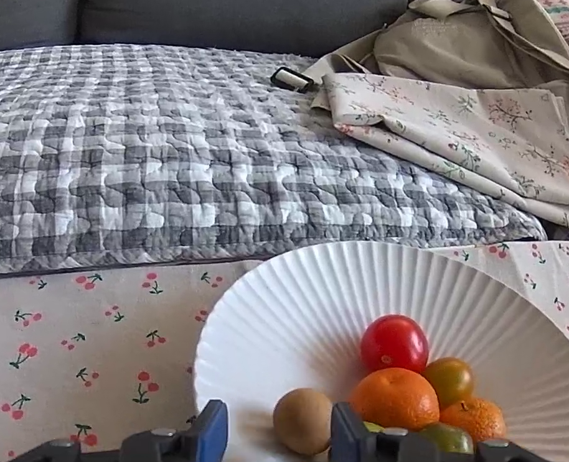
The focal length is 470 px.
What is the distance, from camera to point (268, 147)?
0.361 meters

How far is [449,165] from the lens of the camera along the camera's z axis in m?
0.388

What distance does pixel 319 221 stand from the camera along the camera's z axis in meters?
0.327

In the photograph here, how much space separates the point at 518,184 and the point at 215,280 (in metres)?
0.312

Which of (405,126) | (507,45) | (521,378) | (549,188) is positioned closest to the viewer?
(521,378)

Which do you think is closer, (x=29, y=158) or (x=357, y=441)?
(x=357, y=441)

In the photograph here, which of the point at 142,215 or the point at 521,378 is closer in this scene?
the point at 521,378

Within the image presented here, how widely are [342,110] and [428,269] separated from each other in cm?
18.0

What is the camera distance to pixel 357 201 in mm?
344

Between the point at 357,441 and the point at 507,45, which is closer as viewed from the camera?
the point at 357,441

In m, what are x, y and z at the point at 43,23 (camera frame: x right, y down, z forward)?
(-0.397, -0.366, 0.650)

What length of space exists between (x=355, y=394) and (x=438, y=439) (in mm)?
45

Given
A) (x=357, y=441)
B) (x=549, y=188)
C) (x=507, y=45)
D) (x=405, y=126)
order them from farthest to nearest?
1. (x=507, y=45)
2. (x=549, y=188)
3. (x=405, y=126)
4. (x=357, y=441)

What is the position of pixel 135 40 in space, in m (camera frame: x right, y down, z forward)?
(-0.240, -0.322, 0.693)

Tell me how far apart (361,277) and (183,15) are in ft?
1.962

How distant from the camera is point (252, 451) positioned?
164 mm

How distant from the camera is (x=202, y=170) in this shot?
32.7cm

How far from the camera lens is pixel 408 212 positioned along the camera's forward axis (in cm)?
35.2

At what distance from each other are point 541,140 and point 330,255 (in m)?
0.364

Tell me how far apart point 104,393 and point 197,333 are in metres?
0.064

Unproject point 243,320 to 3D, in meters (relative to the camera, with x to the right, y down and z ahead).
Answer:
(-0.020, 0.043, 0.223)

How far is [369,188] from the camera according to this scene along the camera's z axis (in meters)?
0.354

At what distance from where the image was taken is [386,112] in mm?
446
